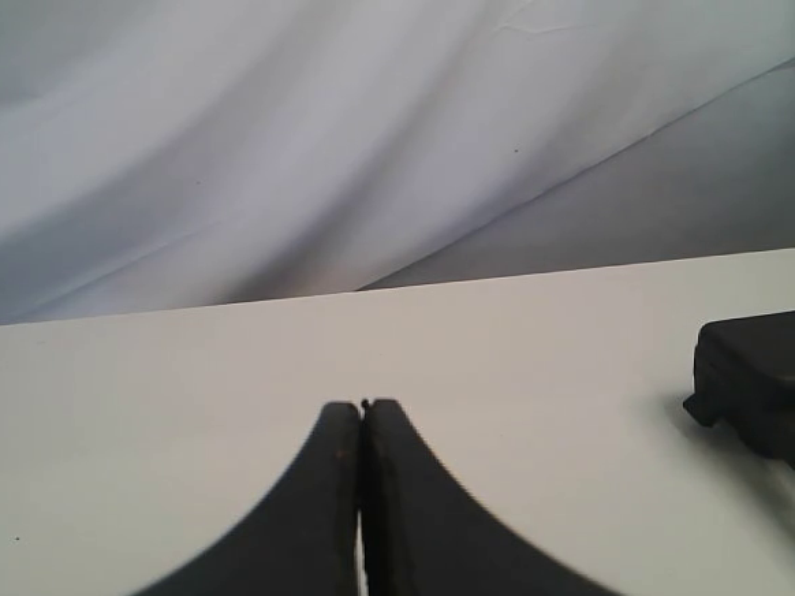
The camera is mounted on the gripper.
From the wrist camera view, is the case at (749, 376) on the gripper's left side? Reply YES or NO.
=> NO.
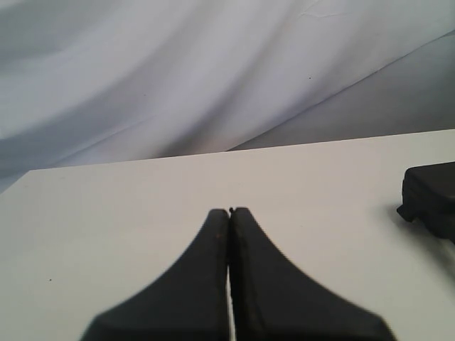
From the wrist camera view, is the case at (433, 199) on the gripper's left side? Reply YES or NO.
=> NO.
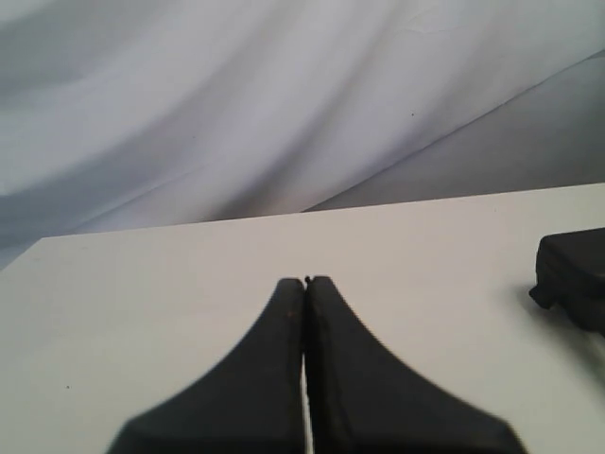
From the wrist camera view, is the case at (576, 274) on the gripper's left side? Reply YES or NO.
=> NO.
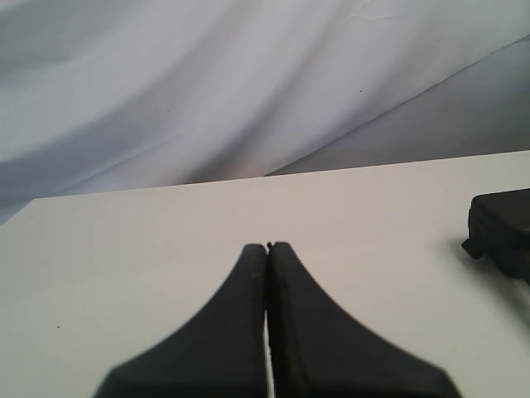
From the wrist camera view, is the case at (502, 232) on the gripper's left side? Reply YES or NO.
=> NO.
